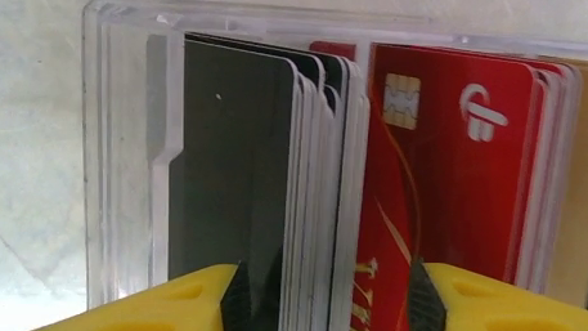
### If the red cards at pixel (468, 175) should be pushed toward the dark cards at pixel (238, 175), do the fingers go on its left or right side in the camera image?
Right.

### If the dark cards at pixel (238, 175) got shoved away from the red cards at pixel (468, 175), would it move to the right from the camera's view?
No.

